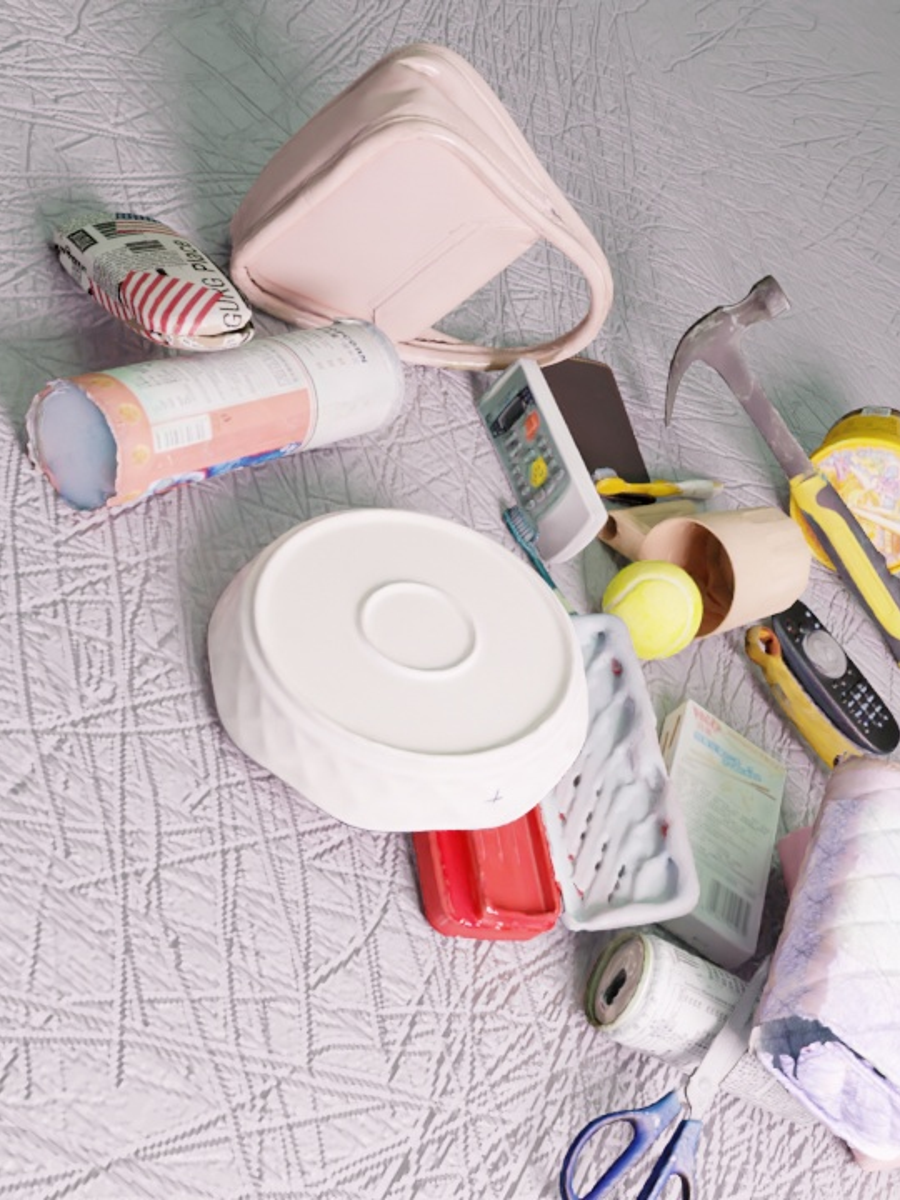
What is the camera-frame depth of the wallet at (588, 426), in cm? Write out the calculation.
Edges: (577, 356), (631, 481)
Actual size parallel to the image plane ≈ 9.8 cm
Apparent size = √((631 − 577)² + (481 − 356)²) = 136 px
Focal length ≈ 1530 px
Distance = focal length × actual size / apparent size = 1530 × 9.8 / 136 = 110.3 cm
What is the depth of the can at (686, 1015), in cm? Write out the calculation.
Edges: (585, 1003), (814, 1118)
Actual size parallel to the image plane ≈ 13.9 cm
Apparent size = √((814 − 585)² + (1118 − 1003)²) = 256 px
Distance = focal length × actual size / apparent size = 1530 × 13.9 / 256 = 83.1 cm
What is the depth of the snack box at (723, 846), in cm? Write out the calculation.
Edges: (721, 720), (723, 968)
Actual size parallel to the image plane ≈ 15.2 cm
Apparent size = √((723 − 721)² + (968 − 720)²) = 248 px
Distance = focal length × actual size / apparent size = 1530 × 15.2 / 248 = 93.8 cm
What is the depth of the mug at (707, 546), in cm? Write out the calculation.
Edges: (602, 541), (808, 545)
Actual size parallel to the image plane ≈ 14.3 cm
Apparent size = √((808 − 602)² + (545 − 541)²) = 206 px
Distance = focal length × actual size / apparent size = 1530 × 14.3 / 206 = 106.2 cm
